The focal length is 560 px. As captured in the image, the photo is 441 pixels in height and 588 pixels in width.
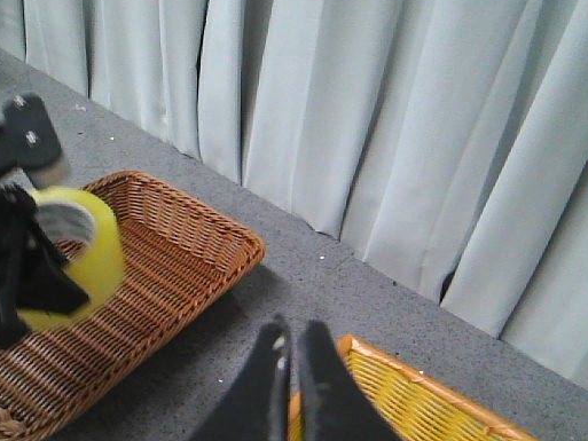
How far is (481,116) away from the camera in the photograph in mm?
566

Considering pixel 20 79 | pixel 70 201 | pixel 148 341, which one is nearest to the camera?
pixel 70 201

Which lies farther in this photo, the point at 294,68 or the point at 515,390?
the point at 294,68

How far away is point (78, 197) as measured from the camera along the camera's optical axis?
44.4 centimetres

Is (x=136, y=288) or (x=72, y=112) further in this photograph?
(x=72, y=112)

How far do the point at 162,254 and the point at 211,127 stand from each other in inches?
8.82

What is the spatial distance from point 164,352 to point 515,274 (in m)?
0.392

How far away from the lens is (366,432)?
2.91 inches

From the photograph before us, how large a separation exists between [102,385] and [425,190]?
0.382 m

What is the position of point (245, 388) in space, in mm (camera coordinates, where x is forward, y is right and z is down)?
(86, -7, 25)

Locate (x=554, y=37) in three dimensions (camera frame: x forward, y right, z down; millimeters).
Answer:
(514, 238, -168)

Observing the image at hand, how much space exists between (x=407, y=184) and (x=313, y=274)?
0.175 m

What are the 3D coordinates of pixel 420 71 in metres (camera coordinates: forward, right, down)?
(0.572, 0.129, -0.152)

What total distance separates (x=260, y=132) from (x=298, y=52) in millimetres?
139

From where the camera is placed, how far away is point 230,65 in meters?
0.733

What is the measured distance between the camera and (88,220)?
0.439 m

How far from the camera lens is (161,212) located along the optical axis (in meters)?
0.714

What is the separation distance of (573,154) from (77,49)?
2.589 ft

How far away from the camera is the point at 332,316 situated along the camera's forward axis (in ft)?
2.201

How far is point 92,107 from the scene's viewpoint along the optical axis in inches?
38.29

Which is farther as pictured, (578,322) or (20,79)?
(20,79)

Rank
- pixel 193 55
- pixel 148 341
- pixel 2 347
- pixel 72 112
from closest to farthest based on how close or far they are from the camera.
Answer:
1. pixel 2 347
2. pixel 148 341
3. pixel 193 55
4. pixel 72 112

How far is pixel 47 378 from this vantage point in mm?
533
